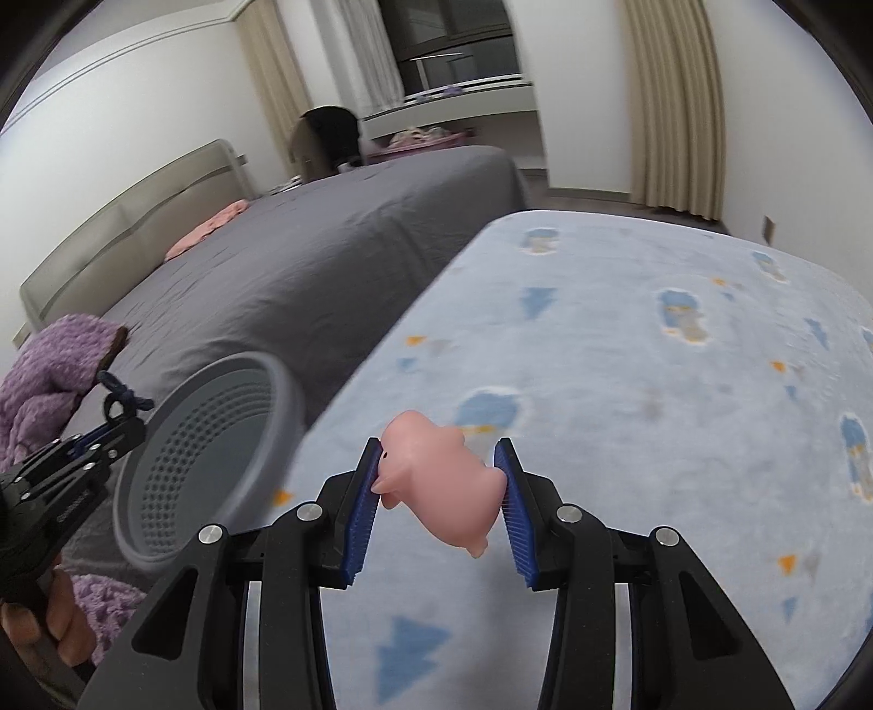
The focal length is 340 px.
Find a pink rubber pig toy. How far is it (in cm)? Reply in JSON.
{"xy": [429, 472], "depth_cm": 9.5}
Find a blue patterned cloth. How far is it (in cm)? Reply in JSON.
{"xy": [683, 378], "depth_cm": 20.4}
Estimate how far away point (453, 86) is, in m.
1.965
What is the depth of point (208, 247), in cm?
112.5
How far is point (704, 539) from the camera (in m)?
0.125
